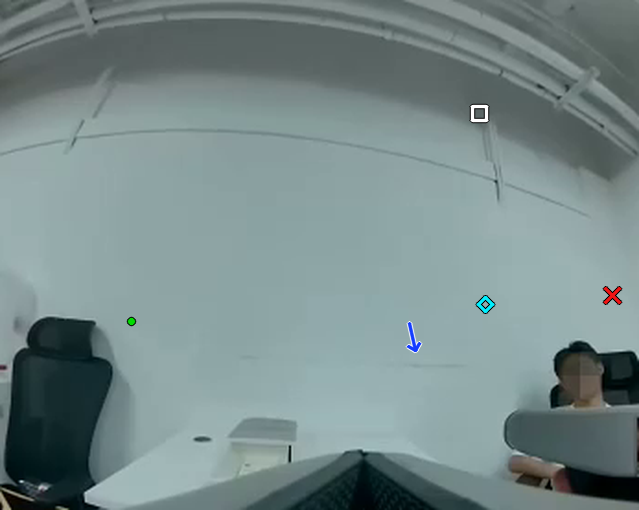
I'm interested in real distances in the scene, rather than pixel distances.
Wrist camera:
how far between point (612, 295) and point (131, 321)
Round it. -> 2.89 metres
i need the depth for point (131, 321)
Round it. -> 1.07 metres
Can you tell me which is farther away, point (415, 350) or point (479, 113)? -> Point (479, 113)
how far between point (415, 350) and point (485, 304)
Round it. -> 0.46 metres
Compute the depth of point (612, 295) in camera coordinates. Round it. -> 1.34 metres
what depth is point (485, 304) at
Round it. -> 1.21 metres
